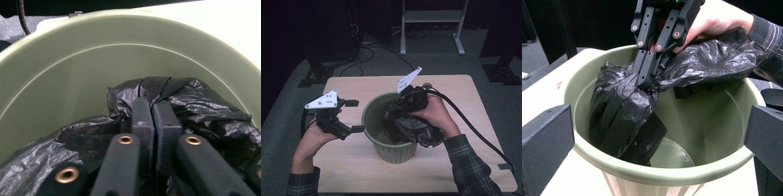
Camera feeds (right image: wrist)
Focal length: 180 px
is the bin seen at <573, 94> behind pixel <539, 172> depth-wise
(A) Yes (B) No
(A)
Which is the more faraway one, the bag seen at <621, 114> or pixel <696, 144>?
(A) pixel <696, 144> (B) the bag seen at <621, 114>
(A)
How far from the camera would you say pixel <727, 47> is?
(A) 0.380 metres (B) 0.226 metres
(B)
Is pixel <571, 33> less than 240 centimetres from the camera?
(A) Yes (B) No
(A)
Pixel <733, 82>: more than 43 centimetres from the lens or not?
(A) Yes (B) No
(B)
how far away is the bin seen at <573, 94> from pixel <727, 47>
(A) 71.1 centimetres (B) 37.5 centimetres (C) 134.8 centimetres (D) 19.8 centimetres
(D)
